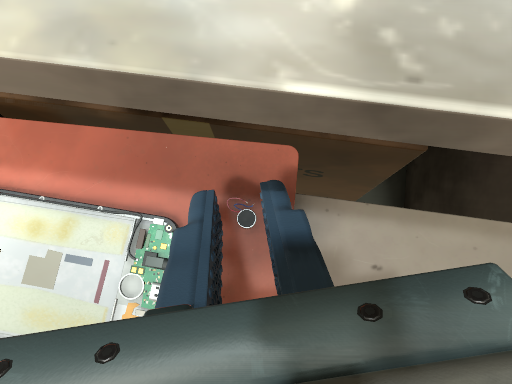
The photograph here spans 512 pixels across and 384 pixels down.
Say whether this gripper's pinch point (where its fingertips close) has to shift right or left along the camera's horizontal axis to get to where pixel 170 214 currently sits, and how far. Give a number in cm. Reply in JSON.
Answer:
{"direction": "left", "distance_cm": 3.7}

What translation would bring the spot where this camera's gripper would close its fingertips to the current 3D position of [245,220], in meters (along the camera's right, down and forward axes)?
(0.002, 0.008, 0.017)

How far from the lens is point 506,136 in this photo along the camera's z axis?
0.068 metres

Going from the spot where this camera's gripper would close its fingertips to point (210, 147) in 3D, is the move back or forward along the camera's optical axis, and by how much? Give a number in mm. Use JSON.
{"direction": "forward", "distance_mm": 28}

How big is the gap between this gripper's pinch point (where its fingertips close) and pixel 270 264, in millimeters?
37

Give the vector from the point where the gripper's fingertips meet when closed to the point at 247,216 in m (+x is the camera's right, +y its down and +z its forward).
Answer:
(0.003, 0.006, 0.017)

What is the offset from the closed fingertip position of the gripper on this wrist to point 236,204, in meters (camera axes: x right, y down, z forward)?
(-0.003, 0.001, 0.018)

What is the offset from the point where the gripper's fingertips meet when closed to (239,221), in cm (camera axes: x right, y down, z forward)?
(-0.1, 0.9, 1.7)

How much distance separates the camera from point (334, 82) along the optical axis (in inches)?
2.48

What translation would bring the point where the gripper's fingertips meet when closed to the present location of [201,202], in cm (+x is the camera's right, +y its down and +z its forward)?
(-1.5, -0.2, -1.7)

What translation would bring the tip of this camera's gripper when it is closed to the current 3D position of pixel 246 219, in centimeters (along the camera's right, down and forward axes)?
(0.2, 0.8, 1.7)

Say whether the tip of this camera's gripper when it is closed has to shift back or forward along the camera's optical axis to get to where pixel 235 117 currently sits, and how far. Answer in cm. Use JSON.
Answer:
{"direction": "back", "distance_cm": 8.6}

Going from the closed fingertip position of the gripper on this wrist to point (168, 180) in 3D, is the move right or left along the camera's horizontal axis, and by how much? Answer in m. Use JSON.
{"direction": "left", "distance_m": 0.039}

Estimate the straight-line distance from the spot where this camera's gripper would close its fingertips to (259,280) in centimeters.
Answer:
4.1

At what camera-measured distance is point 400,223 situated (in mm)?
184

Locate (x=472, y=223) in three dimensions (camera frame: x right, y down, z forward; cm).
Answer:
(11.0, 1.6, 18.3)

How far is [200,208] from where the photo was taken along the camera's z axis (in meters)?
0.143
